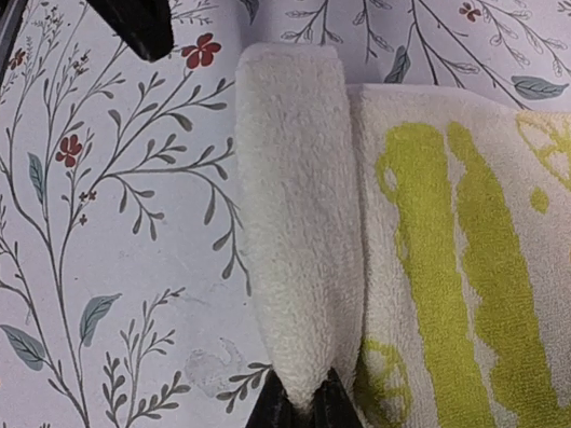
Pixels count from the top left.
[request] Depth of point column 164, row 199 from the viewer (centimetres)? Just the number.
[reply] 14.0
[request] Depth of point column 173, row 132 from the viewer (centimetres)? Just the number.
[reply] 14.6
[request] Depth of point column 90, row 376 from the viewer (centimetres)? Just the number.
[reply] 12.7
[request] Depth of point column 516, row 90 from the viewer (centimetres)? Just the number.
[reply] 13.6
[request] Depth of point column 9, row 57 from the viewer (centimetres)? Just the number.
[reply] 17.2
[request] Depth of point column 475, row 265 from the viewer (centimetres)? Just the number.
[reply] 10.9
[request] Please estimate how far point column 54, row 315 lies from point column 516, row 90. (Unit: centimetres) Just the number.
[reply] 22.6
